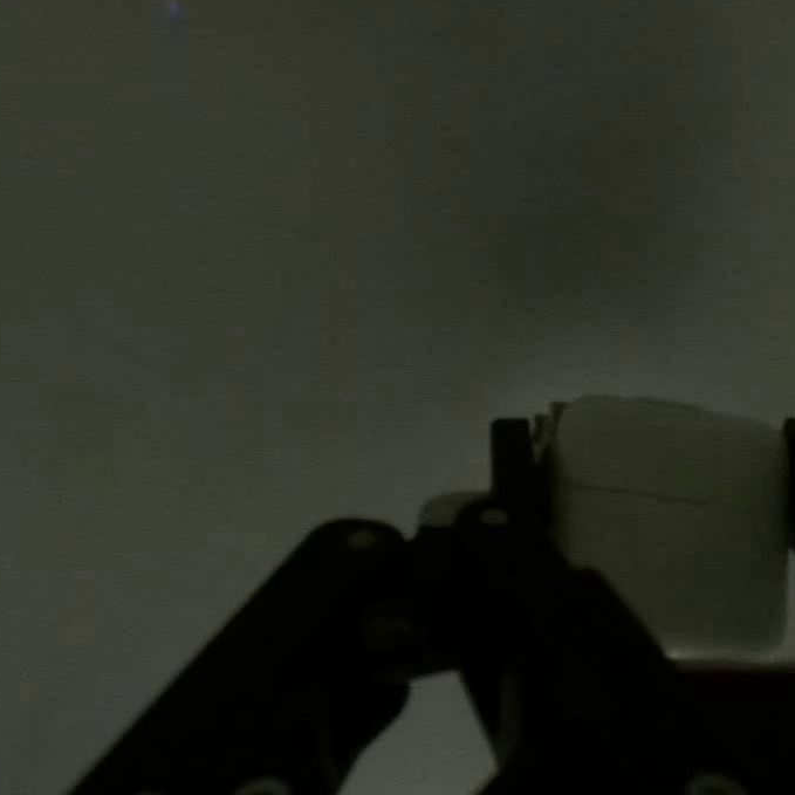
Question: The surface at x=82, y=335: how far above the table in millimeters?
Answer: About 0 millimetres.

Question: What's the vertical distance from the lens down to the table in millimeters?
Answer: About 172 millimetres.

